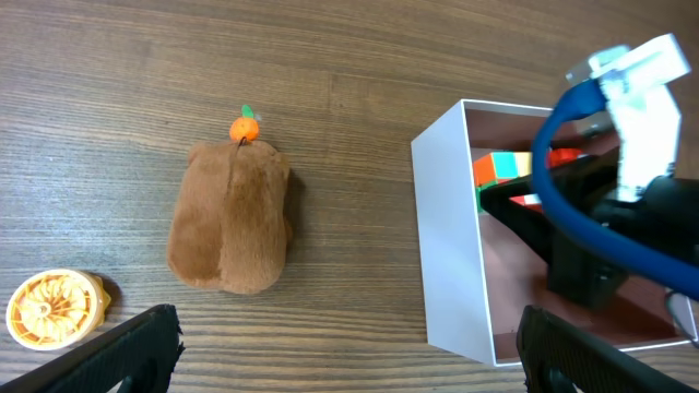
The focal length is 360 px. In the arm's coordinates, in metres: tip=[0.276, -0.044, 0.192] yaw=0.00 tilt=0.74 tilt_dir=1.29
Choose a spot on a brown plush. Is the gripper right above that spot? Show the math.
Brown plush: at (229, 230)
Going straight down, the gripper lands at: (284, 298)
Gap right in the image ≈ -0.041 m
Gap up in the image ≈ 0.041 m
Image right, in the arm's axes = (cos(yaw), sin(yaw)) = (cos(0.00), sin(0.00)) = (1.000, 0.000)
Image up, in the arm's axes = (-sin(yaw), cos(yaw)) = (0.000, 1.000)
Move = gap right × image right + gap up × image up = -0.041 × (1.000, 0.000) + 0.041 × (0.000, 1.000) = (-0.041, 0.041) m
Goal = tip + move = (0.276, -0.044) + (-0.041, 0.041) = (0.235, -0.003) m
Distance to move = √((-0.041)² + 0.041²) = 0.058 m
Lined up (within 0.02 m)? 0.058 ≥ 0.02, so no
